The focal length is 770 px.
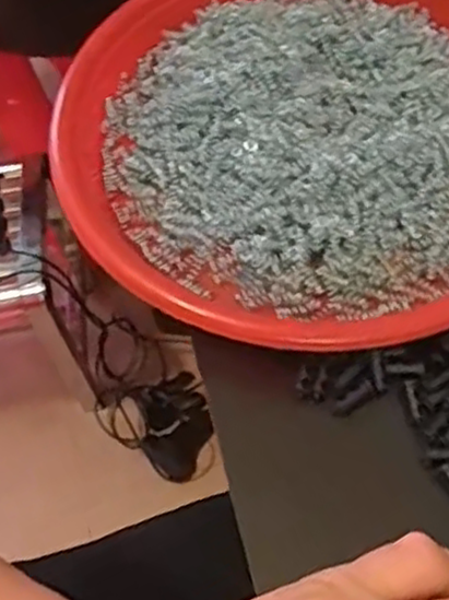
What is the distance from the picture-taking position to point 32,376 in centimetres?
113.6

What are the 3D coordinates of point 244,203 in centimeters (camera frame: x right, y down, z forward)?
(0.8, -4.2, 33.0)

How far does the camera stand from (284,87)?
1.189 ft

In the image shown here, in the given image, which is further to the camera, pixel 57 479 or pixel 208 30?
pixel 57 479

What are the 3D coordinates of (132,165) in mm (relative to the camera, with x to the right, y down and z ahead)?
(-43, -63, 357)

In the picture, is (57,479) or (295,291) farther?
(57,479)

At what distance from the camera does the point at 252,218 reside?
0.327 metres

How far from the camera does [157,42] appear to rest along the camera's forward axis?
39.3 centimetres

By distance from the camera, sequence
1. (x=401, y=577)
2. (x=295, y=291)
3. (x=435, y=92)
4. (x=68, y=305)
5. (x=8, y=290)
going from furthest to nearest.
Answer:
1. (x=68, y=305)
2. (x=8, y=290)
3. (x=435, y=92)
4. (x=295, y=291)
5. (x=401, y=577)

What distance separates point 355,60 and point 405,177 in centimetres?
8.2

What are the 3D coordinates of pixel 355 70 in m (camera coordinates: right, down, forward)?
(0.065, -0.115, 0.372)

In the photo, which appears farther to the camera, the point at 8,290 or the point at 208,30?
the point at 8,290

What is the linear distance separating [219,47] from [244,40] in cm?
1.3

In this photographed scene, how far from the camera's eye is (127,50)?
384mm

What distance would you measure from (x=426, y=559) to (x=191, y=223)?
0.167m

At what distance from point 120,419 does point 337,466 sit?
2.630ft

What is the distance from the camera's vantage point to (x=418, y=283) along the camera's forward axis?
0.319 meters

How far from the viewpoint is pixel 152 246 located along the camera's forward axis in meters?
0.337

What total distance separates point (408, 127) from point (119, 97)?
144 millimetres

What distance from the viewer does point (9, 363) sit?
3.715 feet

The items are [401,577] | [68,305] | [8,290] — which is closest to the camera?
[401,577]

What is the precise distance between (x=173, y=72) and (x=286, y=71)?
0.056m

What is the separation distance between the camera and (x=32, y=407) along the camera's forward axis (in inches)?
45.22
